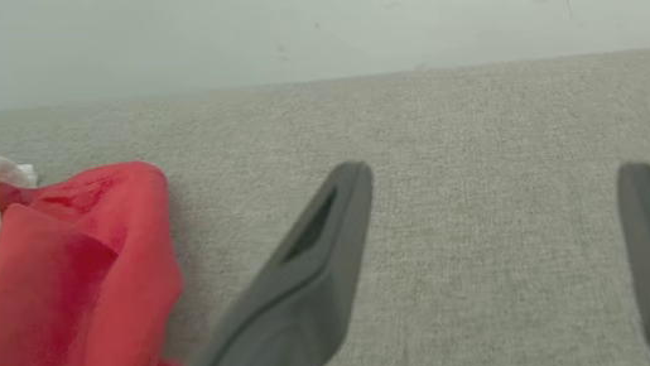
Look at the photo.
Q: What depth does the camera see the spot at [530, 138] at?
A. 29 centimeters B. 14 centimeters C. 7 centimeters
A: A
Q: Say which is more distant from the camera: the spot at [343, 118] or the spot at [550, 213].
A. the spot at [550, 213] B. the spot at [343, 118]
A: B
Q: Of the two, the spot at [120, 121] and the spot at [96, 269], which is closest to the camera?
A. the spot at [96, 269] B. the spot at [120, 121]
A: A
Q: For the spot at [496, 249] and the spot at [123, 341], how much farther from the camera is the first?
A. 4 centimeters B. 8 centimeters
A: A
